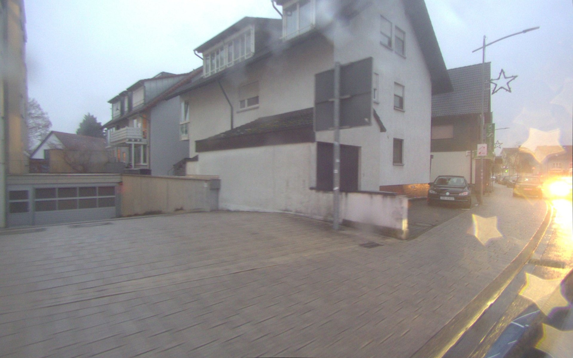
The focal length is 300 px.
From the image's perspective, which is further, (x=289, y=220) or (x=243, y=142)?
(x=243, y=142)

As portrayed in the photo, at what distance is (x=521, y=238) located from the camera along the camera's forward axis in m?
7.27

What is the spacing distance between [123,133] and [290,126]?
2135 cm

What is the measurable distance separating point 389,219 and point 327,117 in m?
2.88

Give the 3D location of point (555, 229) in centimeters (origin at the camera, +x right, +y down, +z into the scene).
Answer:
(817, 155, 888)

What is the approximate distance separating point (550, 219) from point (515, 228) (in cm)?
381

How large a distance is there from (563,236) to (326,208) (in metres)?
6.15

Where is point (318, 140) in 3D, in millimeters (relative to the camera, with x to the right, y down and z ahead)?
(1066, -1006, 8839)

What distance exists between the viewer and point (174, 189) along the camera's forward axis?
1393 centimetres

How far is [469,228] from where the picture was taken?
26.7ft

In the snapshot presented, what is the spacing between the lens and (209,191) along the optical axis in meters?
11.6

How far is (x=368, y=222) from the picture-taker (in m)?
7.21

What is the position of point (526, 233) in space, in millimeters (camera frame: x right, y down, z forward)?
(6547, 1490, 7946)

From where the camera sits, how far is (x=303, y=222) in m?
7.78

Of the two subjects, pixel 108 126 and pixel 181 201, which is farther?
pixel 108 126

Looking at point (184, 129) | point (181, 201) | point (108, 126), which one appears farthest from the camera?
point (108, 126)

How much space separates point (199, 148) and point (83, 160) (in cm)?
1644

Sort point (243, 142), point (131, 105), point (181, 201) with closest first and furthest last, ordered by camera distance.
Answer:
point (243, 142), point (181, 201), point (131, 105)

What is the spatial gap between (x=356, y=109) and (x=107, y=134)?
35335 mm

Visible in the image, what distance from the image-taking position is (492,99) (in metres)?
29.2

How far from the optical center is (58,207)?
1849 centimetres

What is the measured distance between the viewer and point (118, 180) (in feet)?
66.8

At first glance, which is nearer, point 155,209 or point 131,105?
point 155,209
